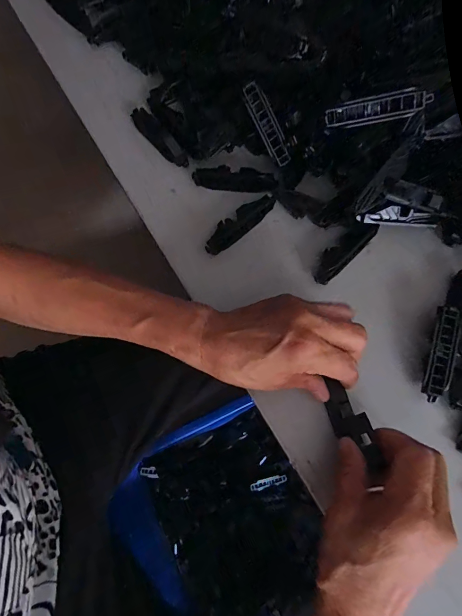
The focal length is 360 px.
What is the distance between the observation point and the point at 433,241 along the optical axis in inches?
13.37

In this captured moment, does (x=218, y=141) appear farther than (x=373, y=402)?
Yes

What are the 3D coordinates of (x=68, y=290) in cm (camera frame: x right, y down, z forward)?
(-12.9, -1.4, 28.8)

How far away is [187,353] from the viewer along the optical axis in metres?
0.273

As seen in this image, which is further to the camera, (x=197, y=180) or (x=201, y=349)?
(x=197, y=180)

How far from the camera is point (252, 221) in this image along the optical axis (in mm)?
342

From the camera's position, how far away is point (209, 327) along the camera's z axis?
0.277 metres

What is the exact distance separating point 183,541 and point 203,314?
59.7 centimetres

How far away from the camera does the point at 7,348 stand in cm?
46.4

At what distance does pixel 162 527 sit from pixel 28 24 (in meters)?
0.802

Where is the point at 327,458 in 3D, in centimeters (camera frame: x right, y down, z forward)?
(7.6, 11.9, 28.9)

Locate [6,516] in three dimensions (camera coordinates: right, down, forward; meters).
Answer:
(-0.146, 0.135, 0.235)

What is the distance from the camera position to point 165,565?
670 millimetres

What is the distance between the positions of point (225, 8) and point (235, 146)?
13.2 centimetres

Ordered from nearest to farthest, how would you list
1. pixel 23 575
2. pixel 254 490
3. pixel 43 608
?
1. pixel 23 575
2. pixel 43 608
3. pixel 254 490

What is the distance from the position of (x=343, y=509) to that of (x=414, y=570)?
45 millimetres

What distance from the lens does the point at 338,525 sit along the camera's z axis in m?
0.226

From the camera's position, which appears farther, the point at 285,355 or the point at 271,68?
the point at 271,68

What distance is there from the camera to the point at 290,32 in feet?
1.074

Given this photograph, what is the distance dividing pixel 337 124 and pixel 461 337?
206mm

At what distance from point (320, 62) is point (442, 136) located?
12.5cm

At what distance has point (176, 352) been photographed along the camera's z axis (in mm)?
276

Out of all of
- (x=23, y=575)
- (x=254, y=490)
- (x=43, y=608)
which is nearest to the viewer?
(x=23, y=575)
